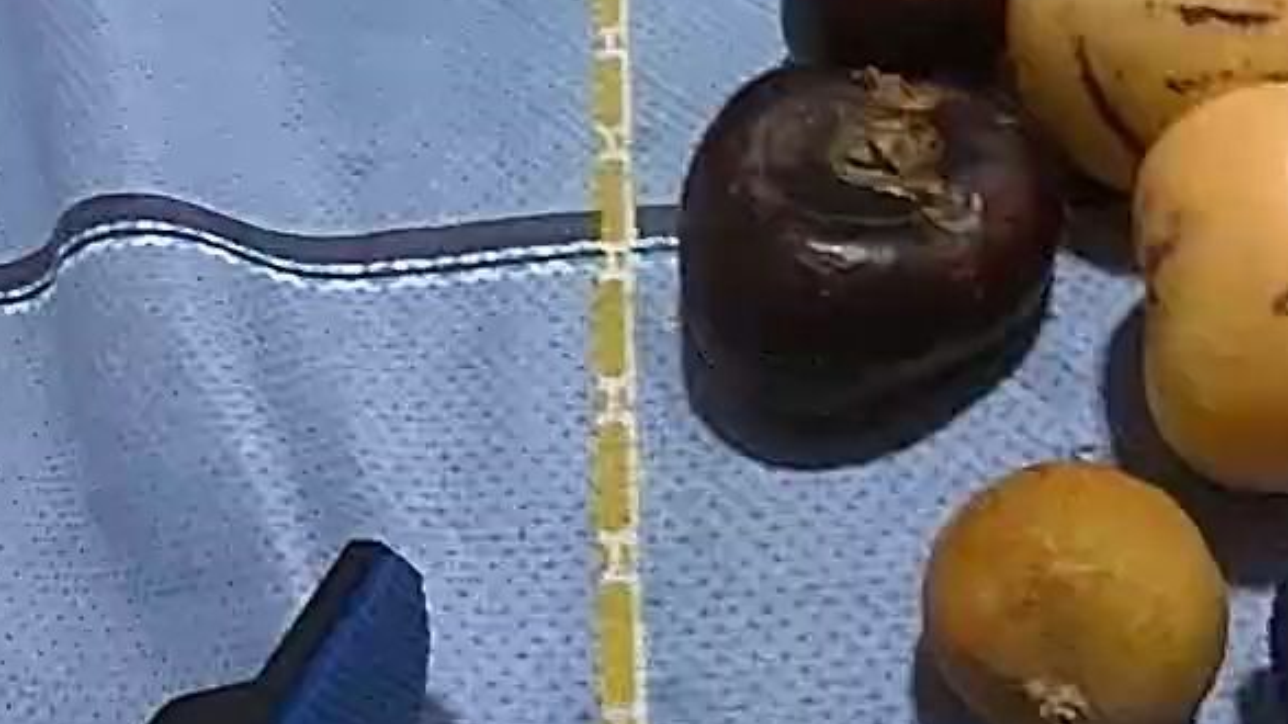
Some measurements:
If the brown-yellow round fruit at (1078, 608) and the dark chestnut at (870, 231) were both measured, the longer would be the dark chestnut.
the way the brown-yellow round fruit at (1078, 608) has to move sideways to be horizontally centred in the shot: left.
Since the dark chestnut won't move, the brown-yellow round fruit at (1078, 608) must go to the left in the image to meet it.
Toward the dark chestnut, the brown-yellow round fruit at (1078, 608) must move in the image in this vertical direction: up.
